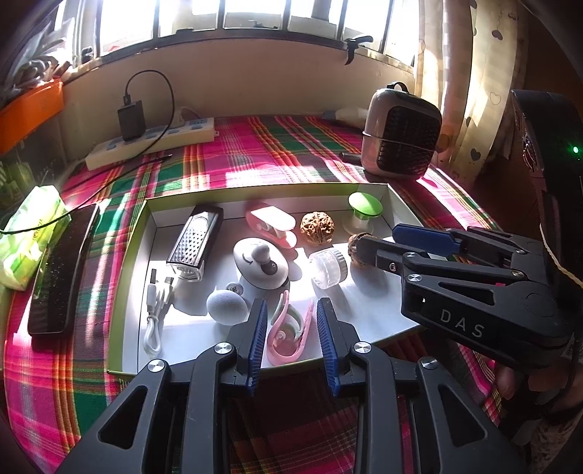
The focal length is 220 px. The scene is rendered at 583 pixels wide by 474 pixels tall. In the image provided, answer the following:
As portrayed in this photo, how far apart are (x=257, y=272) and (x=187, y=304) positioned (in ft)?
0.187

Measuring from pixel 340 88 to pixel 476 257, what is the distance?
0.527 meters

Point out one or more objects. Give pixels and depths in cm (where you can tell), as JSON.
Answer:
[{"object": "walnut", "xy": [353, 248]}, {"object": "pink clip", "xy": [287, 332]}, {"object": "black bike light", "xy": [194, 244], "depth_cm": 15.3}]

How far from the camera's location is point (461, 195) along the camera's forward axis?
1.081 ft

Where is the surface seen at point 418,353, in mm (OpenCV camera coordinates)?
(97, 80, 137)

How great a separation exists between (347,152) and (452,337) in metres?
0.324

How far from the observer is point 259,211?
0.184 meters

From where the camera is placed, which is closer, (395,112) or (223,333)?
(223,333)

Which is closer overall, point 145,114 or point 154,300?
point 154,300

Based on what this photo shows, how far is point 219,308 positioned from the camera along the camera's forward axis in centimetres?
12.7

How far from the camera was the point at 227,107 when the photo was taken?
414 mm

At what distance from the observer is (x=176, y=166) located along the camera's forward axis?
0.268 meters

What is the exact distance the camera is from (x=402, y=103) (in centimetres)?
21.6

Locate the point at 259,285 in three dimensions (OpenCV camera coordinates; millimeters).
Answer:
(-21, 25, 148)

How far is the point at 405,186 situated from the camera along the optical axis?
29.7cm

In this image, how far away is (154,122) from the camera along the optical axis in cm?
36.3

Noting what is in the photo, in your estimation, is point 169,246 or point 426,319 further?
point 169,246

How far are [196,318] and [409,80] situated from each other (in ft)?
2.521
